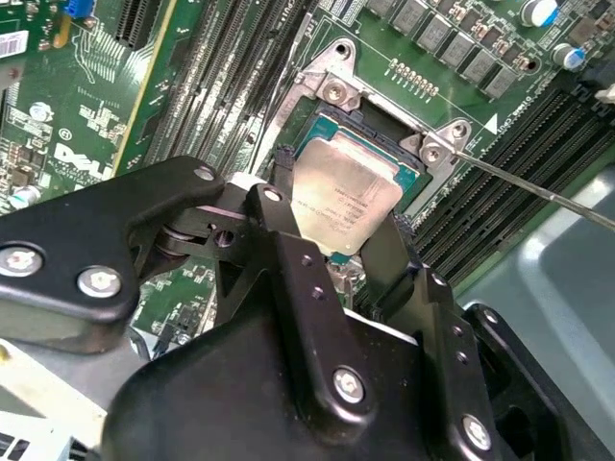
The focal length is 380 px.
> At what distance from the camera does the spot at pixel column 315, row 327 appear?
~0.070 metres
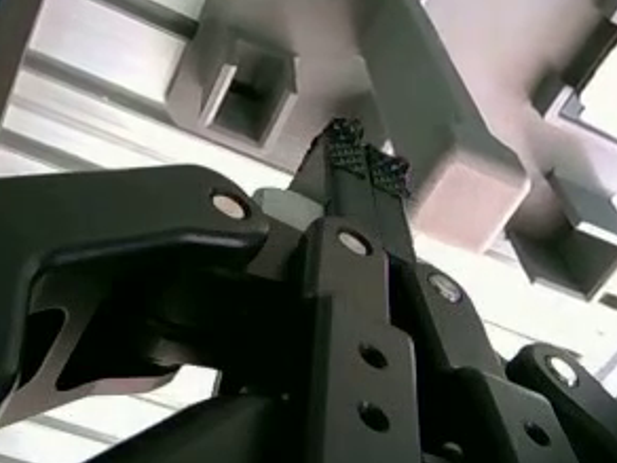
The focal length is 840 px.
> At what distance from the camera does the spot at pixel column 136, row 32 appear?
~0.340 metres
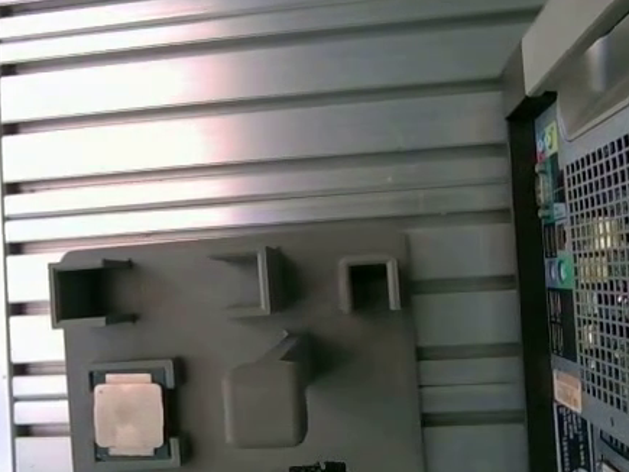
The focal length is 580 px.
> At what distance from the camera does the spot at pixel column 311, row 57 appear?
~0.361 metres
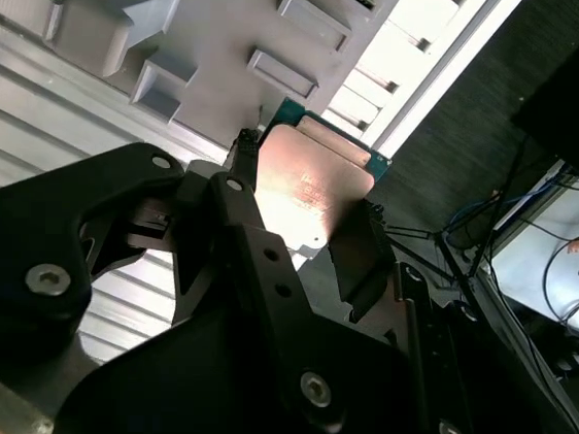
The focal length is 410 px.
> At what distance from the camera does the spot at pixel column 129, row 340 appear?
~0.509 metres
